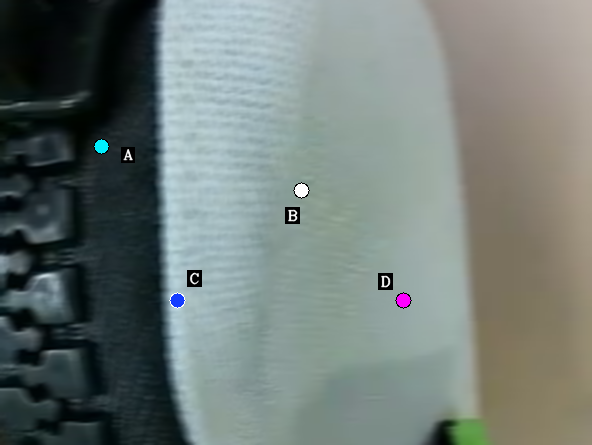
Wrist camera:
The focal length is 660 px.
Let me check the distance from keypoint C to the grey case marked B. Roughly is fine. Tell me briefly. Roughly 2 cm in a straight line.
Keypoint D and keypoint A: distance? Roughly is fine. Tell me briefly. Approximately 6 cm.
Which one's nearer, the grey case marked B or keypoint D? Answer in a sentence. It's the grey case marked B.
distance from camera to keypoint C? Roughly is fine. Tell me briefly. About 7 cm.
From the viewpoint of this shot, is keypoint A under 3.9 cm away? No
